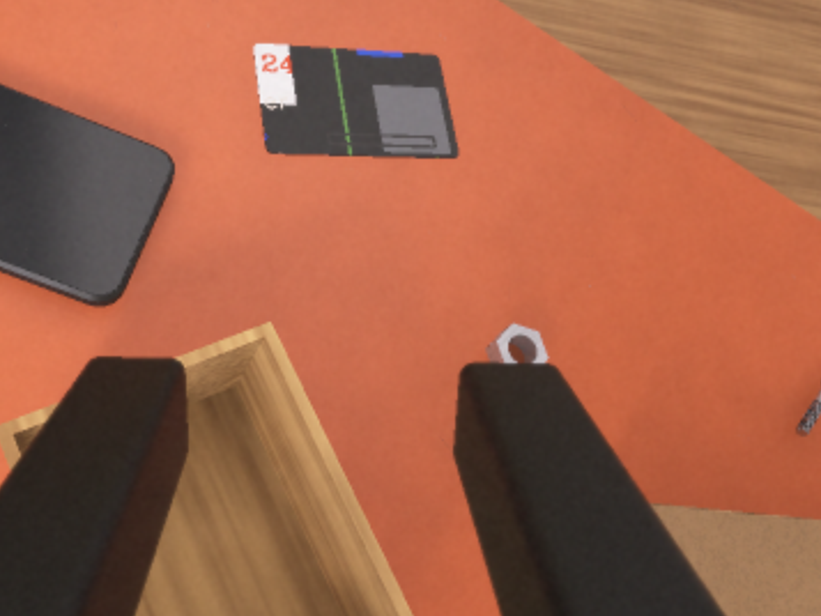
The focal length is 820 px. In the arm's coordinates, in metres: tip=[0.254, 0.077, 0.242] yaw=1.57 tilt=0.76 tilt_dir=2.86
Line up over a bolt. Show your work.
Bolt: pixel (819, 403)
Going straight down, the gripper lands at: (186, 541)
Gap right in the picture ≈ 0.264 m
Gap up in the picture ≈ 0.070 m
Picture right, in the arm's axes = (cos(yaw), sin(yaw)) = (cos(1.57), sin(1.57)) = (0.001, 1.000)
Picture up, in the arm's axes = (-sin(yaw), cos(yaw)) = (-1.000, 0.001)
Move = gap right * picture right + gap up * picture up = 0.264 * (0.001, 1.000) + 0.070 * (-1.000, 0.001) = (-0.070, 0.264) m
New position = tip + move = (0.254, 0.077) + (-0.070, 0.264) = (0.184, 0.341) m
Length of the move = sqrt((-0.070)^2 + 0.264^2) = 0.273 m
Lined up before moving (within 0.02 m)? 0.273 >= 0.02, so no
